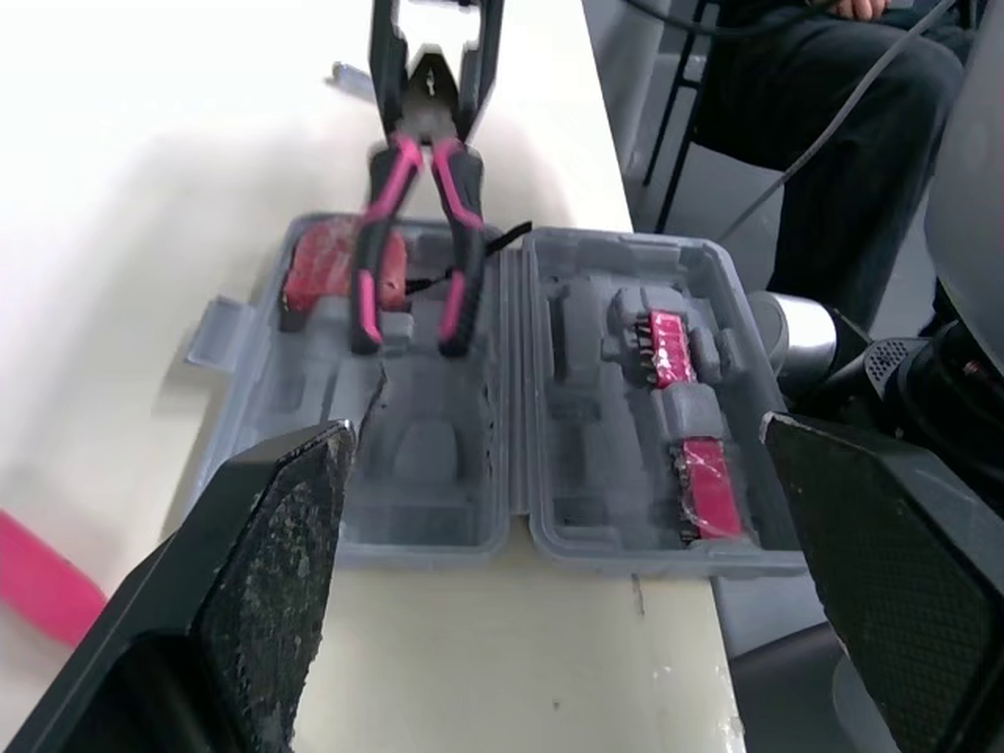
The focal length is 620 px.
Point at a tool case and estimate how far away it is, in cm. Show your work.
Location: (535, 427)
Opposite edges: (230, 387), (783, 403)
Apparent size = sqrt((783 - 230)^2 + (403 - 387)^2) = 553 px
Actual size: about 24.5 cm
Distance from the camera = focal length * actual size / apparent size = 620 * 24.5 / 553 = 27.5 cm
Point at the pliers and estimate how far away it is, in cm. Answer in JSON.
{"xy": [427, 110], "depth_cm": 27.6}
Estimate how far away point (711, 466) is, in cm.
25.3
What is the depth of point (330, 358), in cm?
28.3
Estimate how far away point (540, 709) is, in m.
0.20
